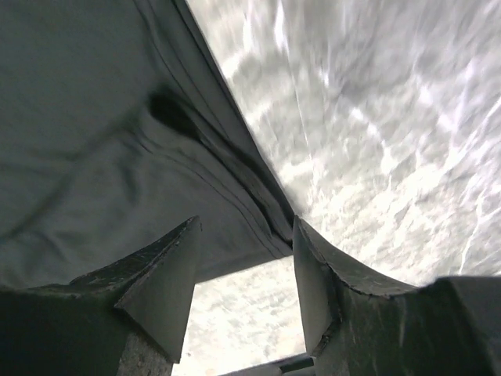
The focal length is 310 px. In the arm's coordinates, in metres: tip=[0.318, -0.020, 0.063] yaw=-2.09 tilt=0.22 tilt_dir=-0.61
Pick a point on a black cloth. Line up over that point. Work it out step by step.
Black cloth: at (126, 140)
Where the gripper would land: (247, 163)
Gap right in the picture ≈ -0.071 m
Gap up in the picture ≈ 0.017 m
Picture right, in the arm's axes = (cos(yaw), sin(yaw)) = (cos(-2.09), sin(-2.09)) = (-0.496, -0.868)
Picture up, in the arm's axes = (-sin(yaw), cos(yaw)) = (0.868, -0.496)
Move = gap right · picture right + gap up · picture up = -0.071 · (-0.496, -0.868) + 0.017 · (0.868, -0.496) = (0.050, 0.053) m
New position = tip + move = (0.318, -0.020) + (0.050, 0.053) = (0.368, 0.033) m
Distance to move = √(0.050² + 0.053²) = 0.073 m
Lined up to begin with (within 0.02 m)? 0.073 ≥ 0.02, so no
